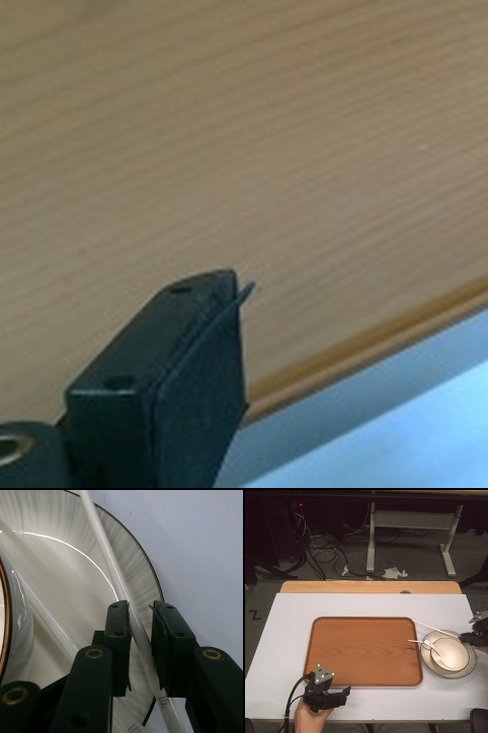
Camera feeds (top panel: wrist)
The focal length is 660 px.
Query: Tell me if the spot at pixel 471,183 is farther away than the spot at pixel 149,410.
Result: Yes.
Query: Determine whether the spot at pixel 371,477 or the spot at pixel 98,225 is closer to the camera.
Result: The spot at pixel 371,477.
Query: How far away from the viewer does the wooden tray at 344,104 sit? Give it in m.
Result: 0.172 meters.
Query: From the camera, how far is the spot at pixel 428,183? Give it in m.
Result: 0.160 meters.
Query: Estimate the real-world distance between the wooden tray at 344,104 and the spot at pixel 428,183. Give it in m.
Result: 0.031 meters.
